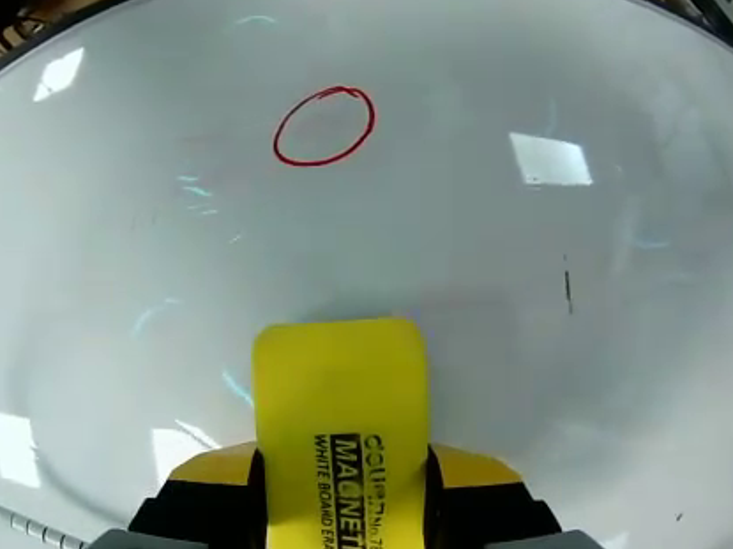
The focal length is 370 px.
lens-to-eraser @ <341, 387> distance (inches) = 3.6
lens-to-whiteboard @ <619, 300> distance (inches) = 5.2
lens-to-surface at <382, 330> distance (inches) = 3.8
lens-to-surface at <340, 389> distance (inches) = 3.6
lens-to-surface at <52, 281> distance (inches) = 5.2
